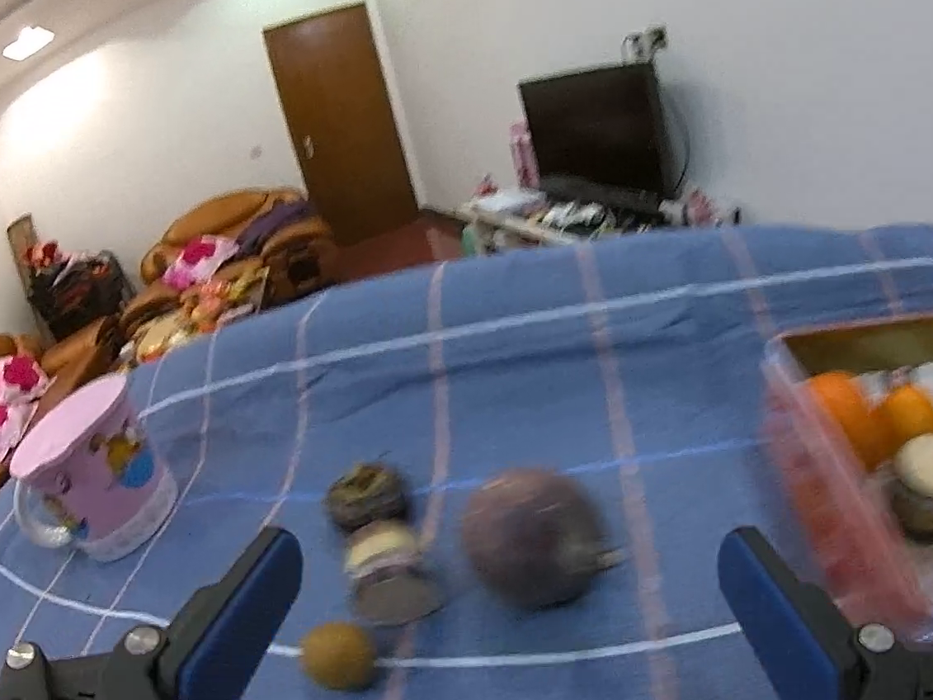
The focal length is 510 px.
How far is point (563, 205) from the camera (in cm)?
182.9
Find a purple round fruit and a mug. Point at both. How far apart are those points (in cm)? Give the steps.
Purple round fruit: at (533, 536), depth ≈ 15.3 cm
Mug: at (93, 488), depth ≈ 21.1 cm
Gap across the image ≈ 24.2 cm
Depth gap = 21.1 − 15.3 = 5.8 cm
Distance = √(gap across the image² + depth gap²) = √(24.2² + 5.8²) = 24.9 cm
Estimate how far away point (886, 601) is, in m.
0.106
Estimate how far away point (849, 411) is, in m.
0.159
